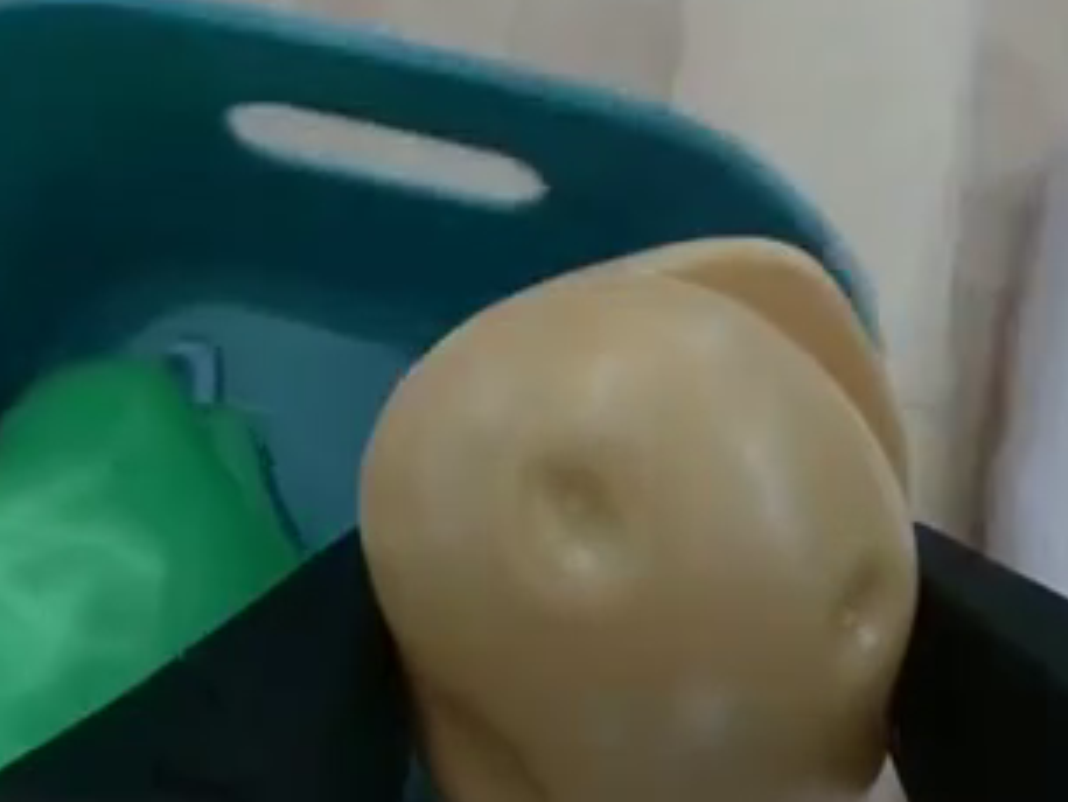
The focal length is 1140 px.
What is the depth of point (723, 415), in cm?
7.6
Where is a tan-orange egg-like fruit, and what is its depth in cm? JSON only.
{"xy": [639, 544], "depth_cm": 7.6}
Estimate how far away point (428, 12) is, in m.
0.163
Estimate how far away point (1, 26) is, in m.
0.100
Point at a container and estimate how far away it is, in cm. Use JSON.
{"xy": [8, 208], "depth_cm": 12.2}
